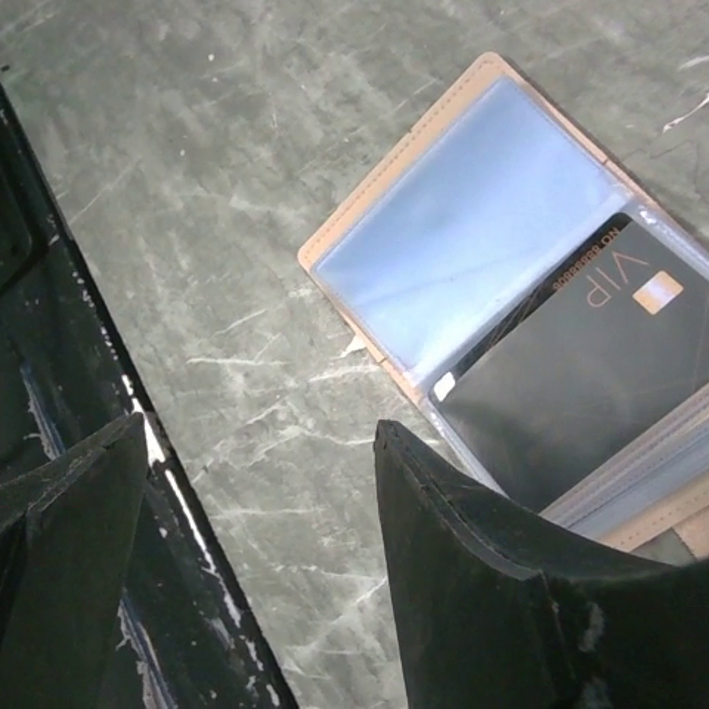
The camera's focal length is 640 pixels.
[request] What's the minimum gripper opening that fits around the card at pixel <624, 333>?
[reply] approx. 5.3 centimeters
[request] Could you tell me how long the card at pixel <624, 333> is in the real world?
[reply] approx. 8.5 centimeters
